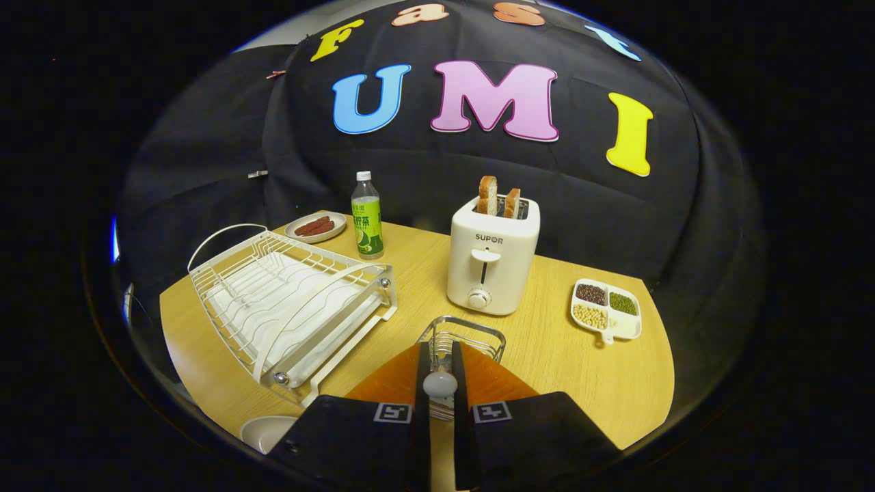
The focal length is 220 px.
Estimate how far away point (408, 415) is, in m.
0.058
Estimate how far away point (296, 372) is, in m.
0.199
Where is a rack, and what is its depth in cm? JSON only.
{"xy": [290, 294], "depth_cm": 32.2}
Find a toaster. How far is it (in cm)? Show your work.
Location: (493, 240)
Edges: (450, 251), (533, 258)
Apparent size = √((533 − 450)² + (258 − 251)²) = 83 px
Actual size ≈ 11.2 cm
Depth = focal length × actual size / apparent size = 220 × 11.2 / 83 = 29.7 cm
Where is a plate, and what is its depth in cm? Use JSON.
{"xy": [338, 217], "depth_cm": 65.2}
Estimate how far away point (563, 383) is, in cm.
20.9
